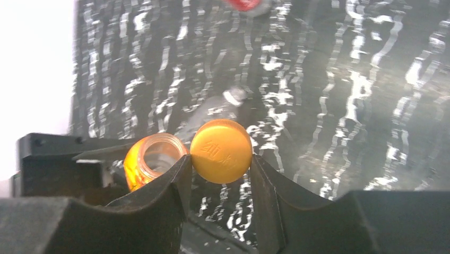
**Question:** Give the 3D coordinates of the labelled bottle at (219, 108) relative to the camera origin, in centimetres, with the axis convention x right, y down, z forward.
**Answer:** (-1.0, -3.4, 37.2)

